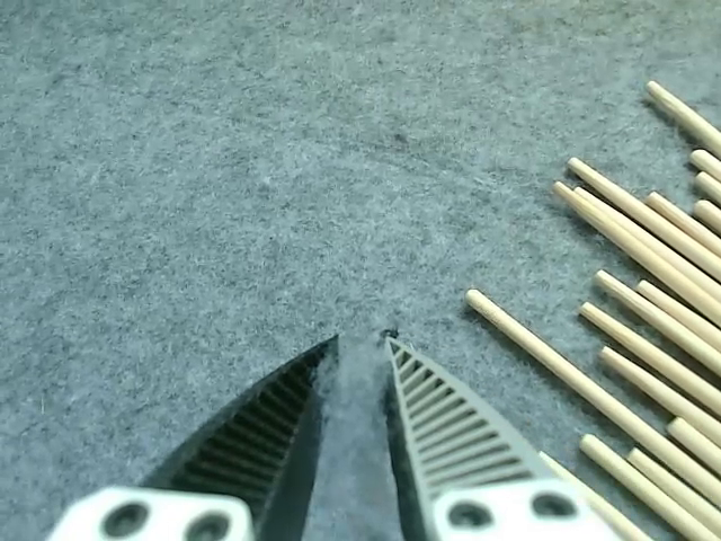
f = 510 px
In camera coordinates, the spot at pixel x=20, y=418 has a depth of 195 mm.
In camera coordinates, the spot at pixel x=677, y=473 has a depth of 143 mm.
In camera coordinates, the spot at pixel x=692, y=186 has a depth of 183 mm.
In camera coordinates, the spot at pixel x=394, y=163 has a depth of 215 mm.
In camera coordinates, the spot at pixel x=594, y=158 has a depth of 197 mm.
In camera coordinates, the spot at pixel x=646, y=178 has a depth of 188 mm.
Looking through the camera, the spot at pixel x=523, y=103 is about 216 mm away.
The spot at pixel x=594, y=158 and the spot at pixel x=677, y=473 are 114 mm apart.
